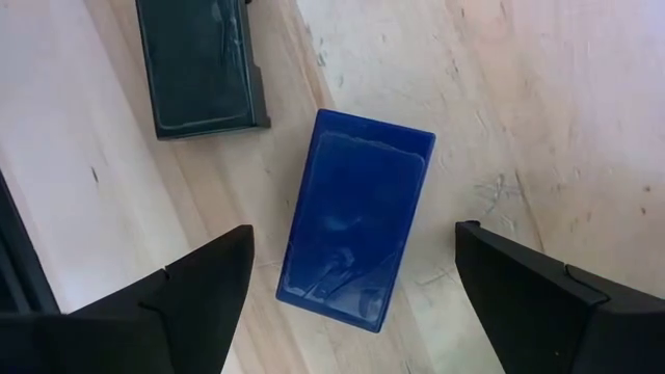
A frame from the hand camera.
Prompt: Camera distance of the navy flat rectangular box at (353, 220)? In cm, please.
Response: Around 9.8cm.

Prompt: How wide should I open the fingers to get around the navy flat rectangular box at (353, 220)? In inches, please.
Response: Around 1.3in.

